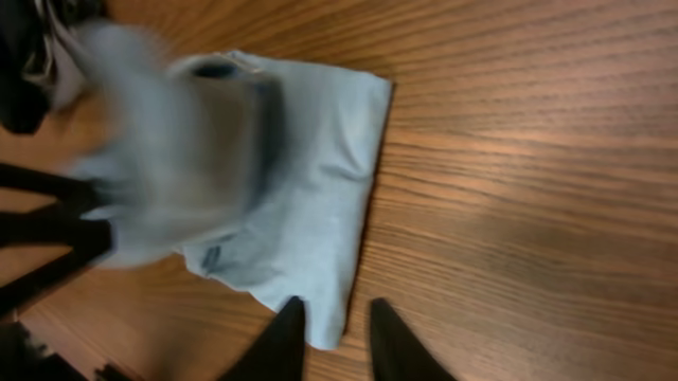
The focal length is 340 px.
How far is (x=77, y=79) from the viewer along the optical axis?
1.388 ft

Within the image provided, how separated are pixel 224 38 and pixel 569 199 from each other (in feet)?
1.03

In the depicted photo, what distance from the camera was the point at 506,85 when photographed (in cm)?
20.5

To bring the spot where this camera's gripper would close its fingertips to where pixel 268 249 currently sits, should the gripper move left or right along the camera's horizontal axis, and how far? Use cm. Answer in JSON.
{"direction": "left", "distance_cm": 6.1}

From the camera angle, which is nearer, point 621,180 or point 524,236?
point 621,180

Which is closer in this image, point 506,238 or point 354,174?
point 506,238

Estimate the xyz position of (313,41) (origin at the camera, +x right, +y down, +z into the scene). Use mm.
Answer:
(-18, -118, 275)

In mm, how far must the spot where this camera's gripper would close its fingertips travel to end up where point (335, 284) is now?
184

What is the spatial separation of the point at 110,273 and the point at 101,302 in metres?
0.06

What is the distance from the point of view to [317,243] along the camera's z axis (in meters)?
0.28

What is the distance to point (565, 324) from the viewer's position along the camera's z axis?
200mm

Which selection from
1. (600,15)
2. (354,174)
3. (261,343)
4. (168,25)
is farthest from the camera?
(168,25)

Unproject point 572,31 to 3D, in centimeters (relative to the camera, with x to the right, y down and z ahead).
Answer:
(12.9, -8.6, 18.6)

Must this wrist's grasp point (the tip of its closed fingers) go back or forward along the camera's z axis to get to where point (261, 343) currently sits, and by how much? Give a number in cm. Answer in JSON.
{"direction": "back", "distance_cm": 2.9}

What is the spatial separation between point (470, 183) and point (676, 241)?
4.03 inches

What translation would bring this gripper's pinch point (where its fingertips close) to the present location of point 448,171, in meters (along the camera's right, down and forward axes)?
(0.075, -0.046, 0.133)

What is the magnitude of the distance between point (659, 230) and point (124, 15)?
53.9 centimetres

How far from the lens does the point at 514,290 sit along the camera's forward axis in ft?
0.70

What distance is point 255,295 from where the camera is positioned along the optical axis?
31.9 cm

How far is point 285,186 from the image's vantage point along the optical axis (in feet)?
0.96

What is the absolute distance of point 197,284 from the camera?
387mm

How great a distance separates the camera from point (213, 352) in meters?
0.38

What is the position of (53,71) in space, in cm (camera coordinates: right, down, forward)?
(-35.0, -14.6, 42.1)

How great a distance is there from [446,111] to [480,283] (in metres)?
0.11

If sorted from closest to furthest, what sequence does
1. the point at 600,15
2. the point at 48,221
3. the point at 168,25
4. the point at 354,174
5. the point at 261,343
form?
1. the point at 261,343
2. the point at 48,221
3. the point at 600,15
4. the point at 354,174
5. the point at 168,25

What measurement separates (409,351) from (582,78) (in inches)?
7.66

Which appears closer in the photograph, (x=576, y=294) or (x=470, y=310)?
(x=576, y=294)
